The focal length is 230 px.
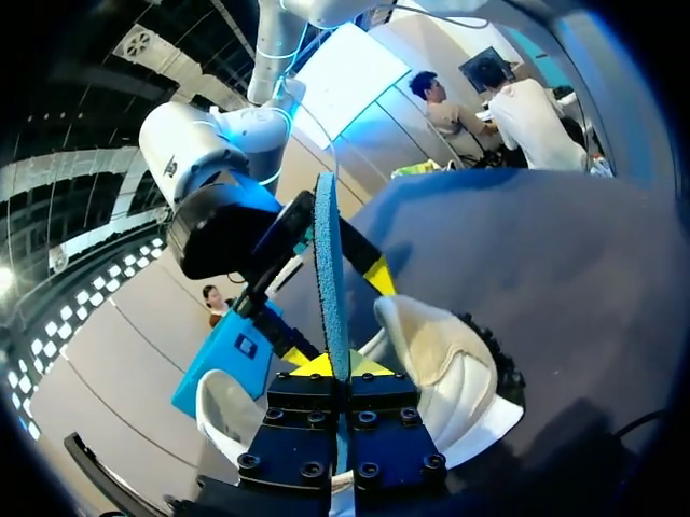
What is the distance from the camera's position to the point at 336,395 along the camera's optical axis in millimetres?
78

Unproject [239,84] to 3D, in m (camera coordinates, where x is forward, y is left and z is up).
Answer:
(3.514, 2.307, 4.016)

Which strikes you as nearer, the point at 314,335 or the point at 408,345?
the point at 408,345

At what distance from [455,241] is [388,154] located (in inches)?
75.03

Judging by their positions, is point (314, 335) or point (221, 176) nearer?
point (221, 176)

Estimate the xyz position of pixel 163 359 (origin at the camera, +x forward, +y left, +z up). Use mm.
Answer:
(1462, 1643, -871)

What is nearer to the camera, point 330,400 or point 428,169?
point 330,400

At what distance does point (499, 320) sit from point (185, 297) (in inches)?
102.99

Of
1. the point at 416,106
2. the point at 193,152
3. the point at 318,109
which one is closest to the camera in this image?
the point at 193,152

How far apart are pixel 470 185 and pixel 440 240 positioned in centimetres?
15.2

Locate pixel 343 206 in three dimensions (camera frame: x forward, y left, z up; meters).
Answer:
(2.260, -0.003, 0.585)

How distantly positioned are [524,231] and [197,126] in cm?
38.2

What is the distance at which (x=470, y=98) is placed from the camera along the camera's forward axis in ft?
5.41

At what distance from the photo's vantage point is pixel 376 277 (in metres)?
0.16

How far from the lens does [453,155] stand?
1.69 m

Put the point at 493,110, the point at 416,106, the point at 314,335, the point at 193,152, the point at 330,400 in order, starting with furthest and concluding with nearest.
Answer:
the point at 416,106 > the point at 493,110 > the point at 314,335 > the point at 193,152 > the point at 330,400

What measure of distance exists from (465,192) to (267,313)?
1.285ft

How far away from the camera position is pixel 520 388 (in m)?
0.10

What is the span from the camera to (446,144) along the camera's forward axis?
4.946 ft

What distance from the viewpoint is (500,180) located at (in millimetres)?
299

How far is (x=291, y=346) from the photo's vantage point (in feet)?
0.60

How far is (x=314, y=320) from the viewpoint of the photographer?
485 millimetres

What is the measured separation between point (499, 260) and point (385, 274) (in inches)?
5.98
